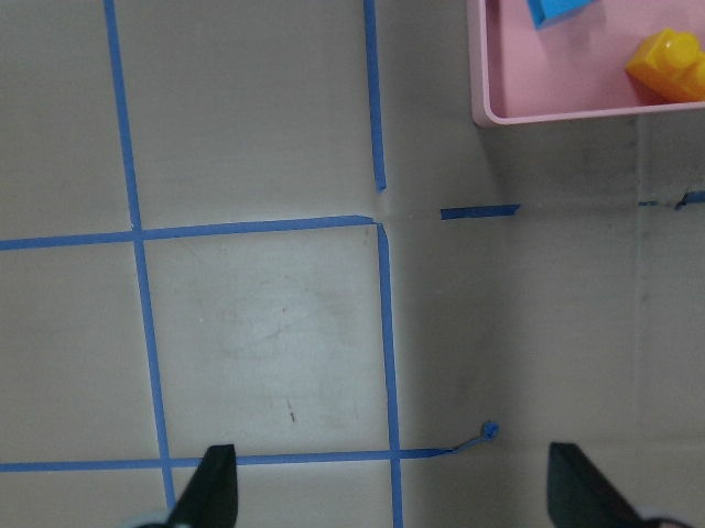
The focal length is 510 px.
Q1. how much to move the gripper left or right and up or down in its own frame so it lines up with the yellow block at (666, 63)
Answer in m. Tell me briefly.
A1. Move the gripper 0.238 m right and 0.192 m up.

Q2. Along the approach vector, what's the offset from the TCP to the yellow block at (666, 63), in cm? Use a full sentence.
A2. The approach depth from the fingertips to the yellow block at (666, 63) is about 27.7 cm.

